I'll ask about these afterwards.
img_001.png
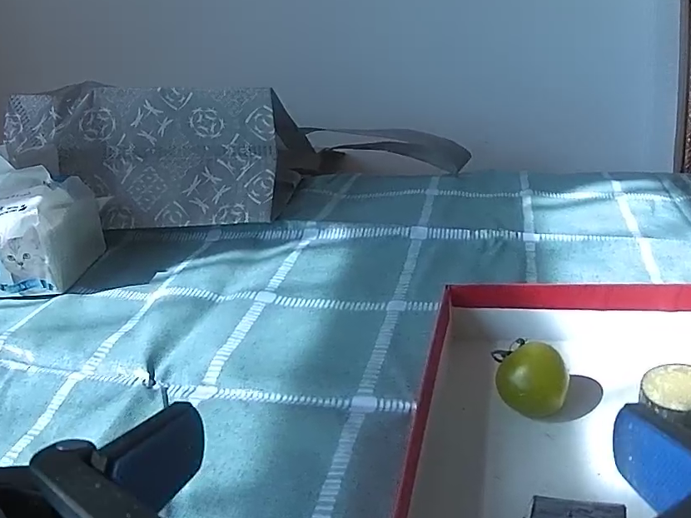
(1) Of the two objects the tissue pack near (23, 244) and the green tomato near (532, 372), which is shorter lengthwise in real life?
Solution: the green tomato
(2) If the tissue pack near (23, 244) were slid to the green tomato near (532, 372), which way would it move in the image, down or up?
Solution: down
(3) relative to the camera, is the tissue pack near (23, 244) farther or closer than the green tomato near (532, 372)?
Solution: farther
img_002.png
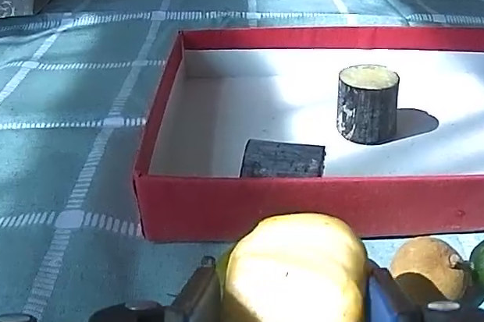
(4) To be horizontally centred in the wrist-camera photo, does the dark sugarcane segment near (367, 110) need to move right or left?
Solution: left
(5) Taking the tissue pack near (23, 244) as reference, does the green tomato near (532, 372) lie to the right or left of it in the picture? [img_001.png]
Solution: right
